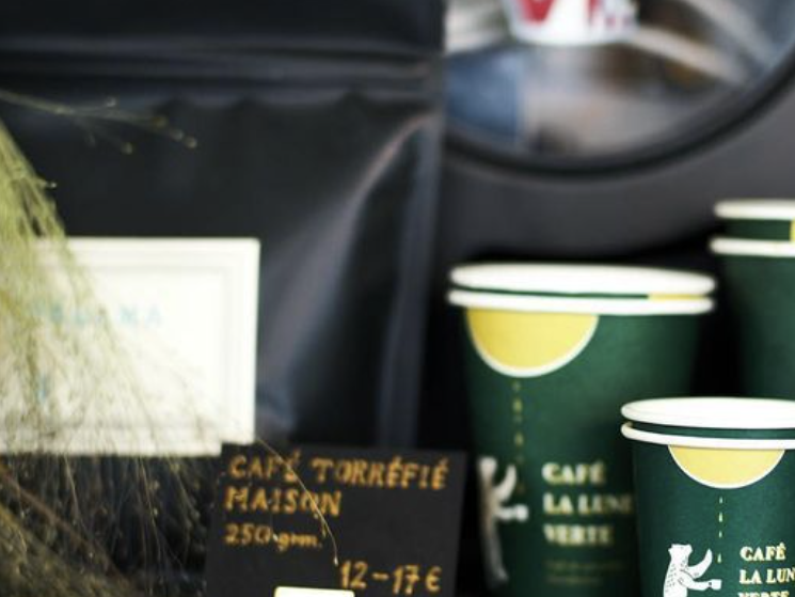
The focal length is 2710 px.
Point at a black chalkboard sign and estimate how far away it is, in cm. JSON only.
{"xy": [336, 527], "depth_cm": 81.9}
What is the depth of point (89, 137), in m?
0.86
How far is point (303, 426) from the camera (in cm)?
86.5
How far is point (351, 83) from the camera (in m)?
0.88
